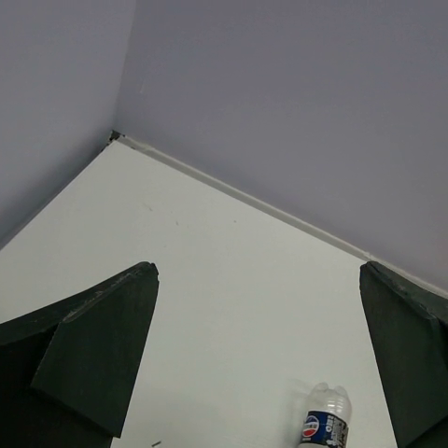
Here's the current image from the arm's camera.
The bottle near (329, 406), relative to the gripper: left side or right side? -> right
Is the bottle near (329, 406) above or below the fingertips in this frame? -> Below
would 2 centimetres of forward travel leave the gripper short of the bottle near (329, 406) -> Yes
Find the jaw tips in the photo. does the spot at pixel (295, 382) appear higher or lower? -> Lower
